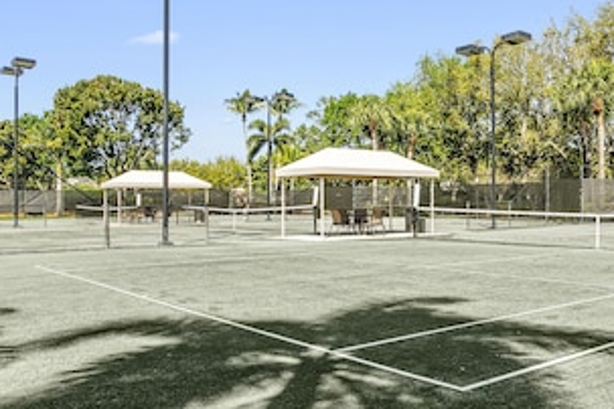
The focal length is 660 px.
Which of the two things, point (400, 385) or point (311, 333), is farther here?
point (311, 333)

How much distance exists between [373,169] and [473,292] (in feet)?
48.1

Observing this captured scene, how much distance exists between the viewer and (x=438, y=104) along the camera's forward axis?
202 feet

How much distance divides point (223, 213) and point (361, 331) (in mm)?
44200

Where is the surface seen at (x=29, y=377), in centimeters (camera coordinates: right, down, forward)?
(-224, 140, 555)

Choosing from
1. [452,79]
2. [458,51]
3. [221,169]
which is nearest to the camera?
[458,51]

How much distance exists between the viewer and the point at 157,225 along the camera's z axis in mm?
34034

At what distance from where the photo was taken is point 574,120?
4353 centimetres

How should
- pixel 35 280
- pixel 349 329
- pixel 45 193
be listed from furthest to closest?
pixel 45 193 > pixel 35 280 > pixel 349 329

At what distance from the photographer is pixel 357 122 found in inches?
2303

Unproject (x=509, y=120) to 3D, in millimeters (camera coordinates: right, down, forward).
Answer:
(17028, -7049, 54126)

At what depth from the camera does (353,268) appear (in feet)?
44.1

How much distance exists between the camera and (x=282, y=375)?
544cm

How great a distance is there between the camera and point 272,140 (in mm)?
68150

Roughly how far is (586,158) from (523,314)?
4270 cm

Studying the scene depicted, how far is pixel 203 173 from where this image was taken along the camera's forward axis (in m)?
77.2

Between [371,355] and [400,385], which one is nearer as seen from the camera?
[400,385]

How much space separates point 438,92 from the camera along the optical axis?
208 ft

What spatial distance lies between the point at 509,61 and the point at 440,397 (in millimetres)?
52927

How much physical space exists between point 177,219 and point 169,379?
36305mm

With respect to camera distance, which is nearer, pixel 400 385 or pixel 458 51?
pixel 400 385

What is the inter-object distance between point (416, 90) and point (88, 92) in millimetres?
34657

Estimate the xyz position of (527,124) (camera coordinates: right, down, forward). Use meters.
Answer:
(18.23, -6.59, 53.09)
